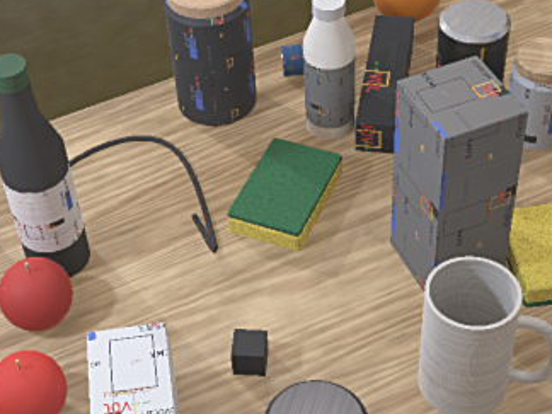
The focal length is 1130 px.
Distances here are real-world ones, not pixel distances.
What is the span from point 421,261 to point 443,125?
0.160m

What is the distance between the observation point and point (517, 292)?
86.2cm

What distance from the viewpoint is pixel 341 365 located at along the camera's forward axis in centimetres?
96.0

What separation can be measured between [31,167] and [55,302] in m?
0.119

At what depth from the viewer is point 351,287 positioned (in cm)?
101.8

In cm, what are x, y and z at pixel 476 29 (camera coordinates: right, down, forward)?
(18.6, -16.5, 107.0)

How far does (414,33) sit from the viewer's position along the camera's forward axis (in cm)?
126.8

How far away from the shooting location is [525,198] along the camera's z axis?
1085mm

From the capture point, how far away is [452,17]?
108.4cm

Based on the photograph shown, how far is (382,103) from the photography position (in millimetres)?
1131

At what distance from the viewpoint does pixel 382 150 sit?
1134 millimetres

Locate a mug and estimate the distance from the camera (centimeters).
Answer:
[469,355], 86.0 centimeters

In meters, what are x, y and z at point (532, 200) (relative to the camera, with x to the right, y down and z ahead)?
(0.240, -0.006, 1.083)

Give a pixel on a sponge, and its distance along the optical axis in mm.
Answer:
(285, 195), 1064 mm
